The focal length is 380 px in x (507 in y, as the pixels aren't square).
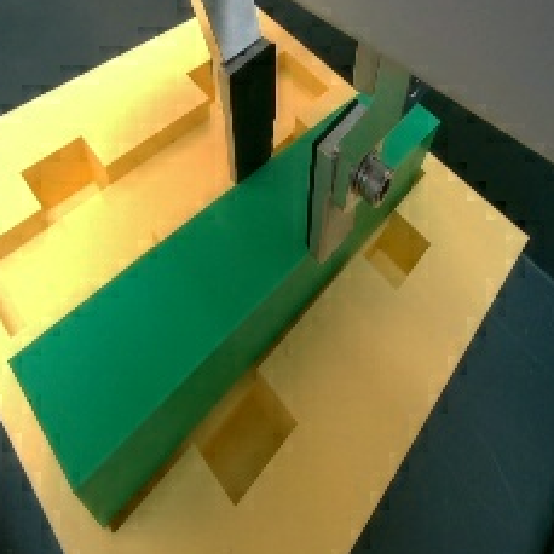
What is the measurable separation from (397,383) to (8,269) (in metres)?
0.178

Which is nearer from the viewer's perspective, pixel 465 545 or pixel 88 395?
pixel 88 395

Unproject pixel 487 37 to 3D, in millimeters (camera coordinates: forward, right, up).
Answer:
(55, 31, 26)

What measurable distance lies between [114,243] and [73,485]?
4.14 inches

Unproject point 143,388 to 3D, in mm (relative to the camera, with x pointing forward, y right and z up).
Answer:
(108, -39, -24)

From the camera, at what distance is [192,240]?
0.135 metres

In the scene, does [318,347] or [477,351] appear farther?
[477,351]

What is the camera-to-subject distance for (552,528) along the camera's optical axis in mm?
195

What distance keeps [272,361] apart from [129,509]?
6.6 cm

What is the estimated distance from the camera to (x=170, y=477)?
13.2 cm

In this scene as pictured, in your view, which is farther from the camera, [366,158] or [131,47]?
[131,47]

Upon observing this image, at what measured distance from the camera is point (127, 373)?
109 mm

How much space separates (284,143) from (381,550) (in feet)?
0.567

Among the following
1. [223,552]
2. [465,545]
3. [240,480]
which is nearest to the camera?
[223,552]

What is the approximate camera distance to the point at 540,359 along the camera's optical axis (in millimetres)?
238

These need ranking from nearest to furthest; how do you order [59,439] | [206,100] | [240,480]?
[59,439], [240,480], [206,100]

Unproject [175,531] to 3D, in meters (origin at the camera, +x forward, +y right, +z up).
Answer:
(0.125, -0.034, -0.064)

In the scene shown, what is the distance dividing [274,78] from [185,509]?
0.120 metres

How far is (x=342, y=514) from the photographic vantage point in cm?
13.4

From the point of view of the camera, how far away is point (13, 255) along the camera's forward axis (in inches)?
6.77

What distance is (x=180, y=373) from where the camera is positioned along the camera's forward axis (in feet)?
0.366

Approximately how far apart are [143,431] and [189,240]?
5.2cm

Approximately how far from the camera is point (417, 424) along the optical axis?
151 millimetres
